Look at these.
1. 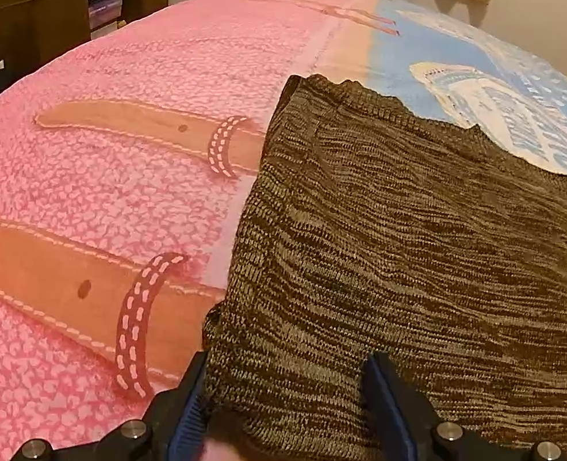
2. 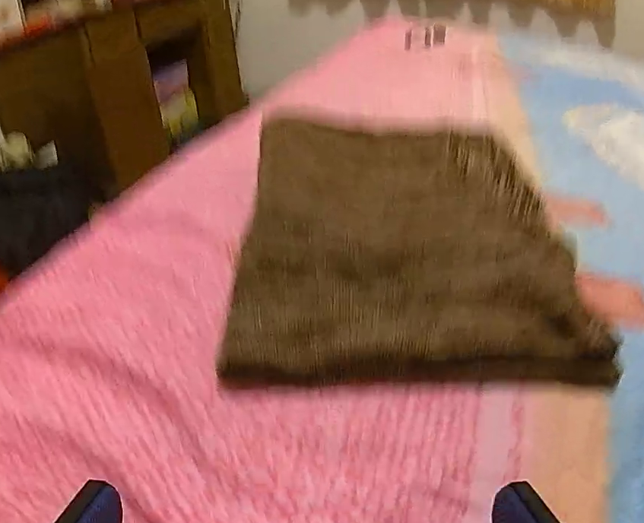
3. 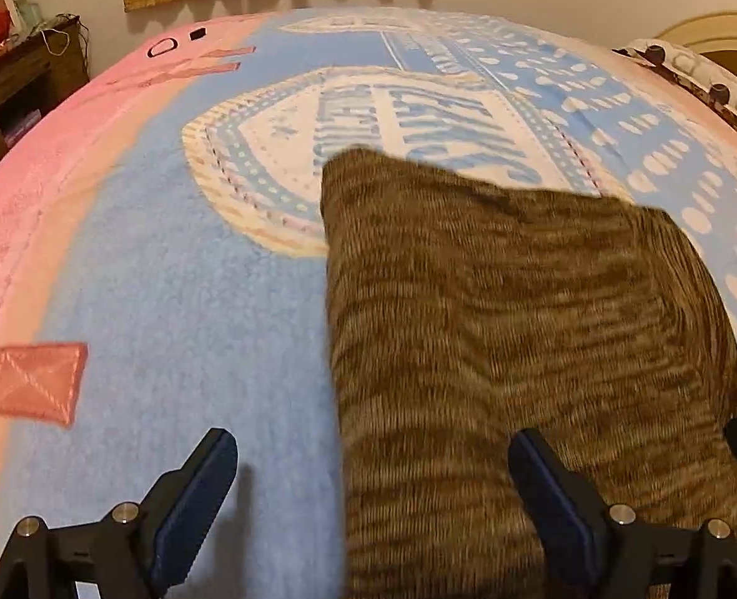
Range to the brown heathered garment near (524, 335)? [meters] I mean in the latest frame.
0.138 meters

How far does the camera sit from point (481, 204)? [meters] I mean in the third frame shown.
0.168 meters

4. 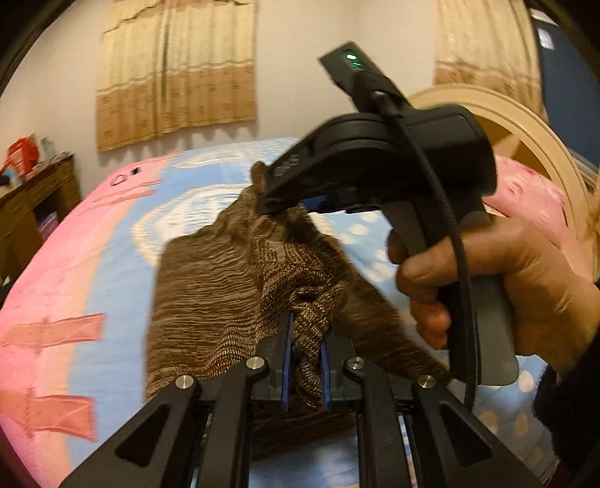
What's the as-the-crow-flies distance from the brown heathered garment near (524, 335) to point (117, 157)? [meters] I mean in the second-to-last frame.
0.333 meters

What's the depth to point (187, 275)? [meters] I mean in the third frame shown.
0.182 meters

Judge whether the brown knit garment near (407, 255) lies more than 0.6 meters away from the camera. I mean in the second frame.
No

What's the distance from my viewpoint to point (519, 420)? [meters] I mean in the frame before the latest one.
0.119 meters

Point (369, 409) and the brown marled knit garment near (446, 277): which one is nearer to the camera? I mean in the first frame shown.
Point (369, 409)

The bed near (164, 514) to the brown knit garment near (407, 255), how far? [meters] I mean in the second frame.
0.179 meters

